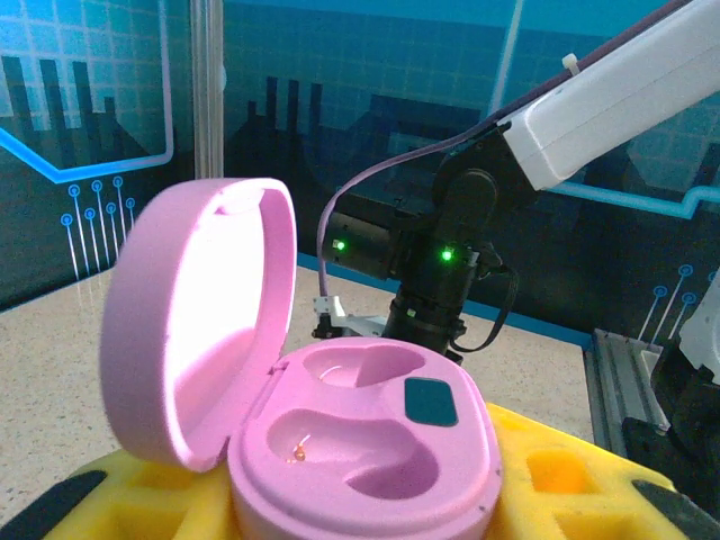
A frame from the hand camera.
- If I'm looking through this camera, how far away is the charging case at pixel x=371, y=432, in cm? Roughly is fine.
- 7 centimetres
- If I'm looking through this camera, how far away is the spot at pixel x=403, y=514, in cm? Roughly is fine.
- 6 centimetres
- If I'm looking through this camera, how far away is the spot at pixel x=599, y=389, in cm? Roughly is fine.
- 55 centimetres
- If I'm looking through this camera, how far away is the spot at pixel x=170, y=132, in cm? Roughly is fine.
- 75 centimetres
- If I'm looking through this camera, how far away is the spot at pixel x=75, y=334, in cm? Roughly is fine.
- 52 centimetres
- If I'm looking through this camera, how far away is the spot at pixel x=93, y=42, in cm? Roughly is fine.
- 59 centimetres
